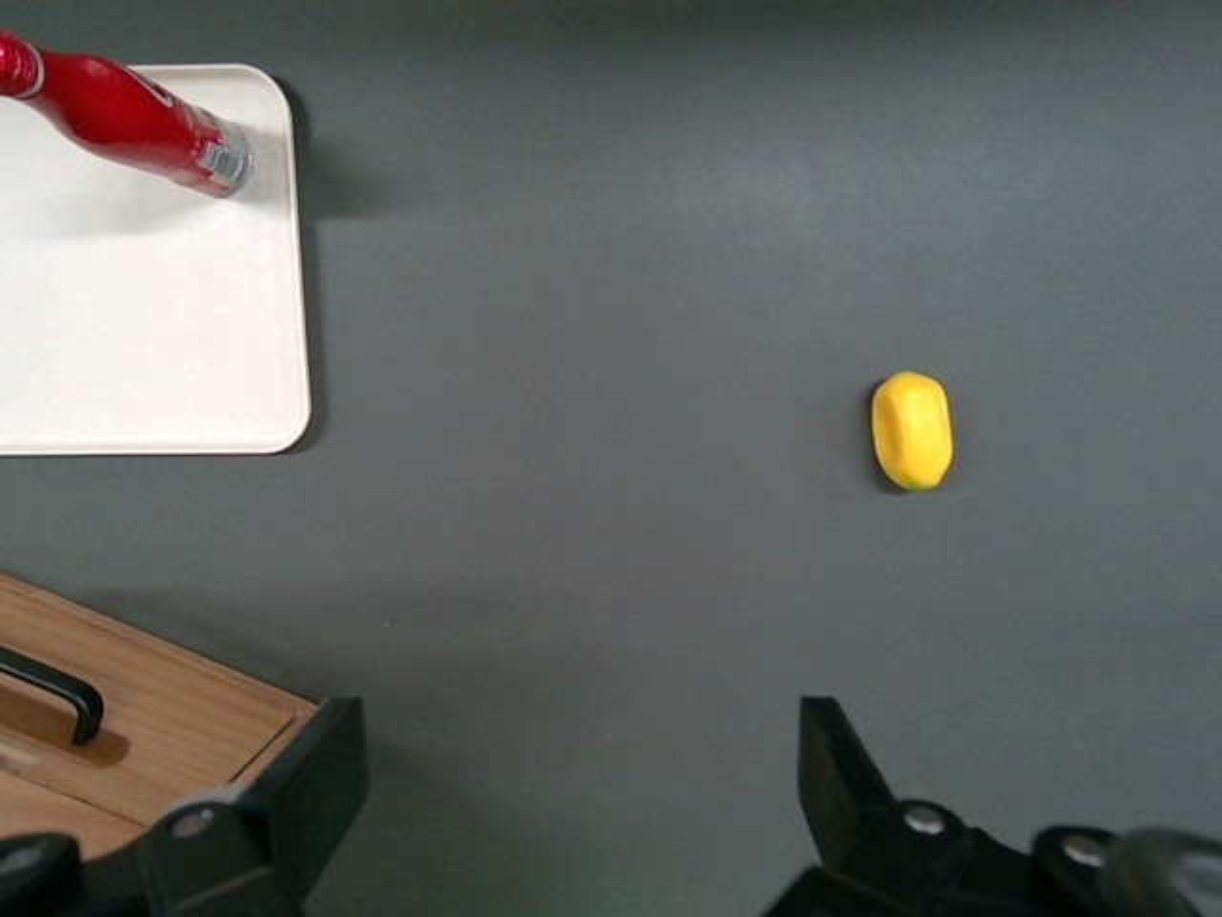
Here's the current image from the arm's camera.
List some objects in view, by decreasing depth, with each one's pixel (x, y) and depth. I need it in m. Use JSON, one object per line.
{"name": "white tray", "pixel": [142, 312], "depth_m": 0.527}
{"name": "wooden drawer box", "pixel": [178, 723], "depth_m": 0.486}
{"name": "yellow lemon", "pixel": [909, 413], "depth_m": 0.485}
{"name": "red bottle", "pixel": [102, 106], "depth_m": 0.380}

